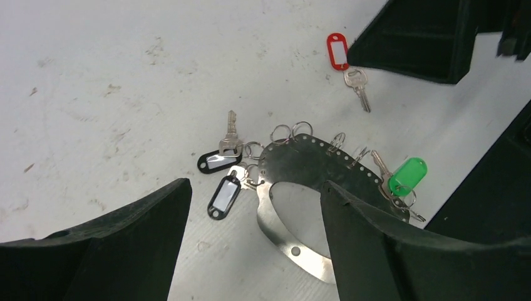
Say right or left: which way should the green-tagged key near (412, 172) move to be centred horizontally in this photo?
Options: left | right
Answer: left
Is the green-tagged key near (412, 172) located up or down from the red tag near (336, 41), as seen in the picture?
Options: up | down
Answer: down
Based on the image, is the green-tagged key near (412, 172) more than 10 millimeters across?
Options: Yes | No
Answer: Yes
